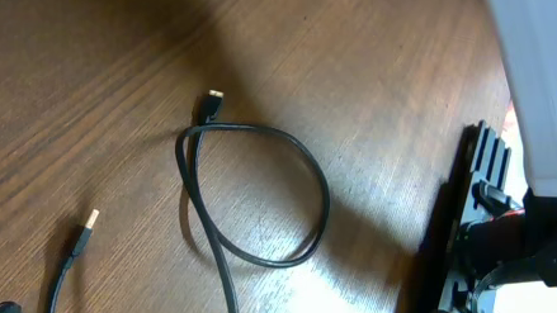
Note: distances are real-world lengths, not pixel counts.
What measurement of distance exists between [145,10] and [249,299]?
25.9 cm

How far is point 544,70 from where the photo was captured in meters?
0.315

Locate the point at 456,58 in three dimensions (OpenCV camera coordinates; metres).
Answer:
(0.250, -0.137, 0.624)

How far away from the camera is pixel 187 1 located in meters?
0.385

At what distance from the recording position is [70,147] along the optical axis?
27.7 centimetres

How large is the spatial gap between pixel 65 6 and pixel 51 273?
206 millimetres

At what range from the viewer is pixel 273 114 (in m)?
0.393

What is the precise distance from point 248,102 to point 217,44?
0.061 m

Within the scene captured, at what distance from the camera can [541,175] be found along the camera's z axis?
0.346 meters

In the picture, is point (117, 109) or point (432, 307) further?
point (432, 307)

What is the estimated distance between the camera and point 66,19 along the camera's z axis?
0.310 meters

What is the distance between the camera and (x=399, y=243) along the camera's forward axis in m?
0.424

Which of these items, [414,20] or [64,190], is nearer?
[64,190]

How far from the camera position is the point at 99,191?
27.7 cm

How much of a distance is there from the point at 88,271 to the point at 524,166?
1.126 ft

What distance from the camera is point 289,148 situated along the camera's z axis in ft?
1.278

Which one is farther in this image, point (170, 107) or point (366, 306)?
point (366, 306)

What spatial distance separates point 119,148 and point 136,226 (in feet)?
0.196

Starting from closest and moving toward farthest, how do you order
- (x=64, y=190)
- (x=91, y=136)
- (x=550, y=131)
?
(x=64, y=190) < (x=91, y=136) < (x=550, y=131)

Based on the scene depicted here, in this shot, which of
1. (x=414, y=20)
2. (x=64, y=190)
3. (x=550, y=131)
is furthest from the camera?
(x=414, y=20)

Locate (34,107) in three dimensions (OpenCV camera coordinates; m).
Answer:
(-0.170, -0.035, 0.273)

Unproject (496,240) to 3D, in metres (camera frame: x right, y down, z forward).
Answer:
(0.203, 0.079, 0.404)

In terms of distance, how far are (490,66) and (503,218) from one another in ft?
1.118
